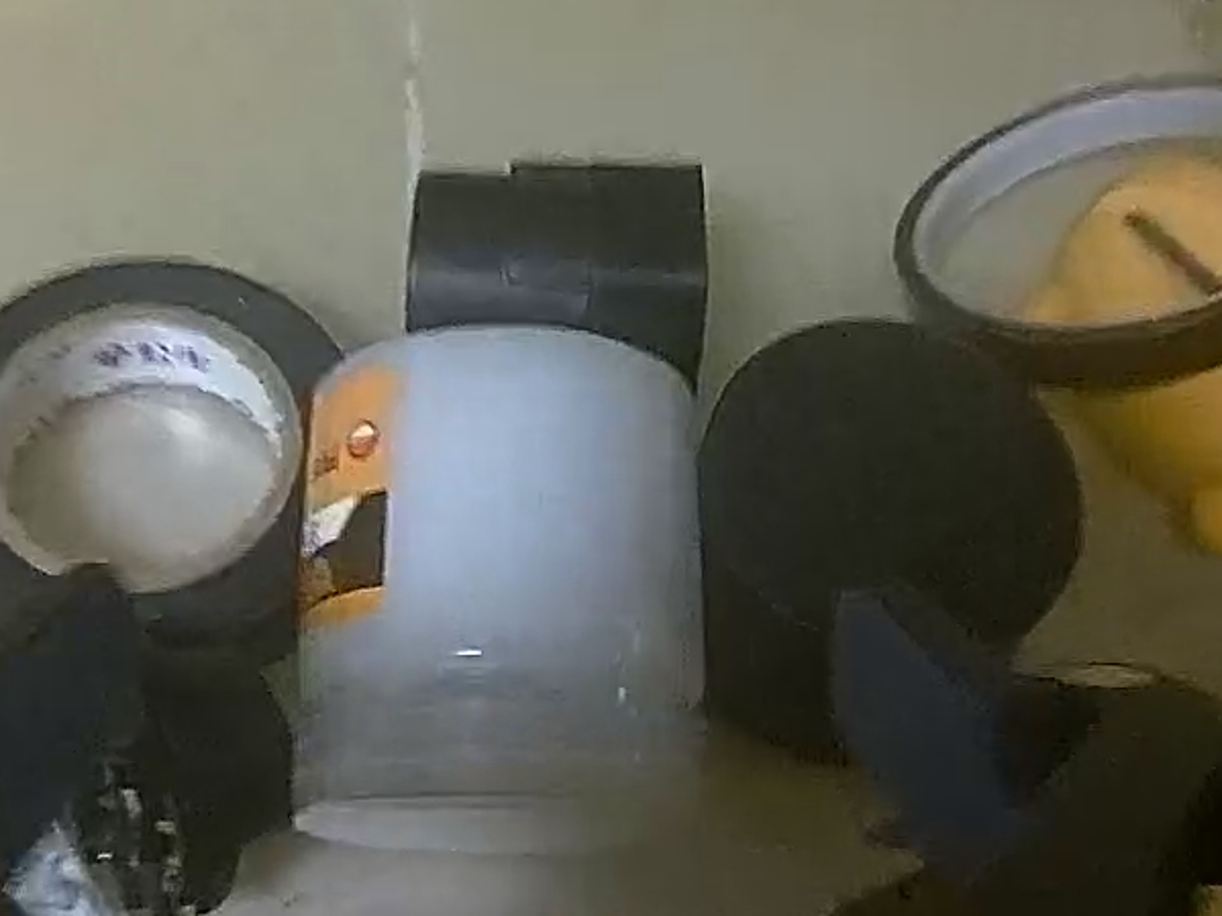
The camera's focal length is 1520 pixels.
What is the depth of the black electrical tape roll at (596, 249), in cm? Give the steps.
Real span ≈ 4.5 cm
Opposite edges: (411, 254), (708, 275)
Span in pixels = √((708 - 411)² + (275 - 254)²) = 298 px
Depth = focal length · real span / span in pixels = 1520 · 4.5 / 298 = 23.0 cm
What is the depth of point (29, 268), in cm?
26.7
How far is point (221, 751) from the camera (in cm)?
18.8
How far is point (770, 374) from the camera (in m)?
0.214
